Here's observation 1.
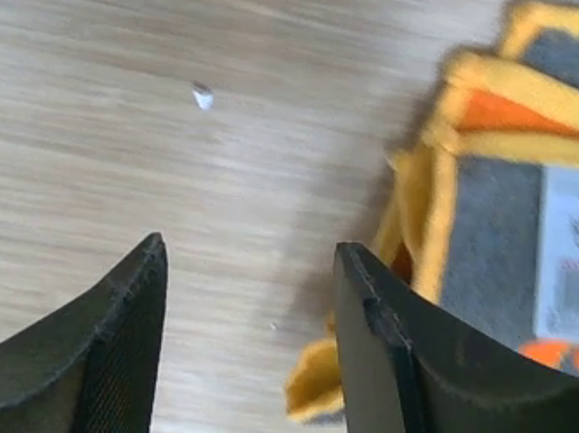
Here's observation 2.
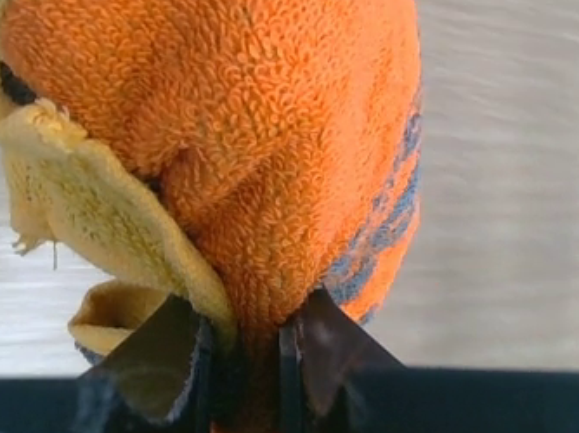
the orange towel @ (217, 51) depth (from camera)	9.3 cm.
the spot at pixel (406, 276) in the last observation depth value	47.6 cm.
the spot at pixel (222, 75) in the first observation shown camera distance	18.6 cm.
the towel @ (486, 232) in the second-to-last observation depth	19.0 cm.
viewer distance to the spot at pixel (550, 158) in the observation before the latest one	19.4 cm.
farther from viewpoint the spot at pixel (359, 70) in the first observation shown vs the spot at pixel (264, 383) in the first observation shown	The spot at pixel (264, 383) in the first observation shown.
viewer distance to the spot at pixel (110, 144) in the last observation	10.0 cm.
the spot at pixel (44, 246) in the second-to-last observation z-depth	21.0 cm.
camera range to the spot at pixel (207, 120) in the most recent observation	9.6 cm.
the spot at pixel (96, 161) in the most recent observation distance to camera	9.9 cm.
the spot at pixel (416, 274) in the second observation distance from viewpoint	48.1 cm.
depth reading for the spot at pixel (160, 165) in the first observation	19.9 cm.
